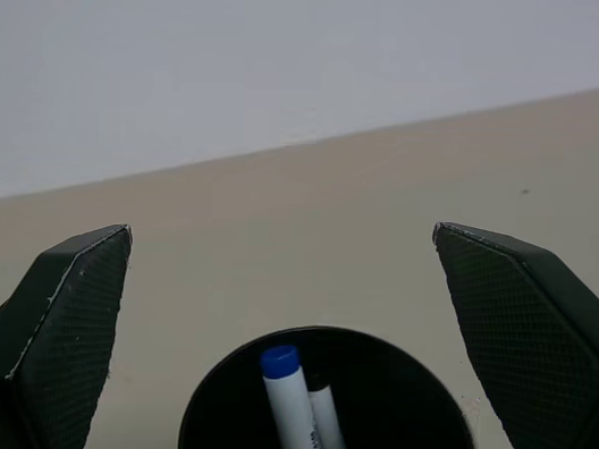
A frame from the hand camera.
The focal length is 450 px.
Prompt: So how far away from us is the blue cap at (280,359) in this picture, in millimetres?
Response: Its depth is about 158 millimetres.

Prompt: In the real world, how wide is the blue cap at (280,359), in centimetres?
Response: roughly 1.4 centimetres

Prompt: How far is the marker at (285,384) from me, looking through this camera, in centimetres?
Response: Approximately 15.4 centimetres.

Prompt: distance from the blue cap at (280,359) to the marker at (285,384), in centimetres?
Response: That's roughly 0.8 centimetres.

